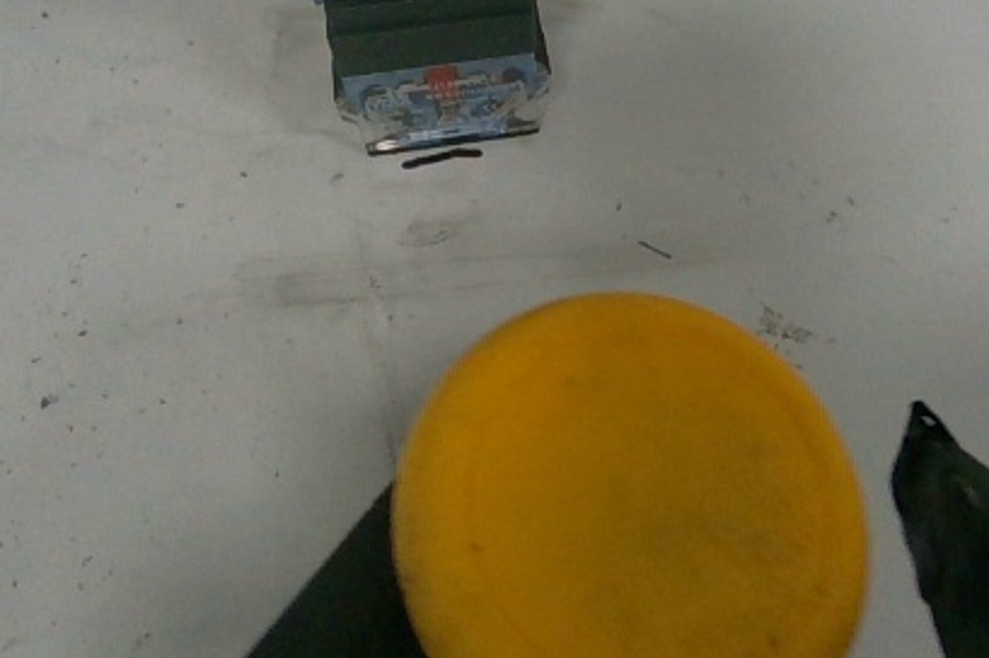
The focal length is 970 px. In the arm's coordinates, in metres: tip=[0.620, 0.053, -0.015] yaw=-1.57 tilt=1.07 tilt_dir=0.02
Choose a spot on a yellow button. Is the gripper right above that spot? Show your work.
Yellow button: at (632, 518)
Going straight down, the gripper lands at: (631, 457)
Gap right in the image: about -0.002 m
Gap up in the image: about -0.013 m
Image right, in the arm's axes = (cos(yaw), sin(yaw)) = (cos(-1.57), sin(-1.57)) = (0.001, -1.000)
Image up, in the arm's axes = (-sin(yaw), cos(yaw)) = (1.000, 0.001)
Move = gap right * image right + gap up * image up = -0.002 * (0.001, -1.000) + (-0.013) * (1.000, 0.001) = (-0.013, 0.002) m
Goal = tip + move = (0.620, 0.053) + (-0.013, 0.002) = (0.607, 0.055) m
Length of the move = sqrt((-0.013)^2 + 0.002^2) = 0.013 m
Lined up (within 0.02 m)? 0.013 < 0.02, so yes
